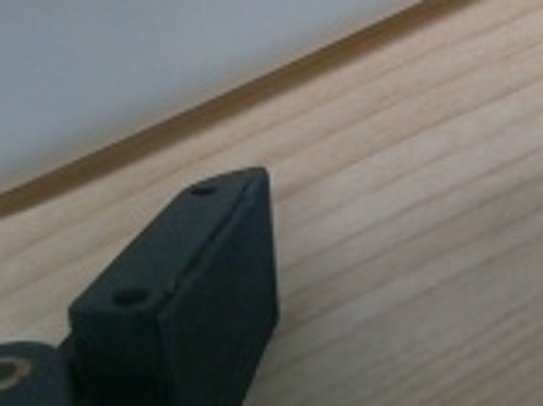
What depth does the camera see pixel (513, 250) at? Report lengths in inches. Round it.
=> 4 in
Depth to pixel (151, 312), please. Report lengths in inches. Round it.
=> 3 in
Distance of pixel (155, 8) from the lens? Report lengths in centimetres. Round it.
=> 10 cm
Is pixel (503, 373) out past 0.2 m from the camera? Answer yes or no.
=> no
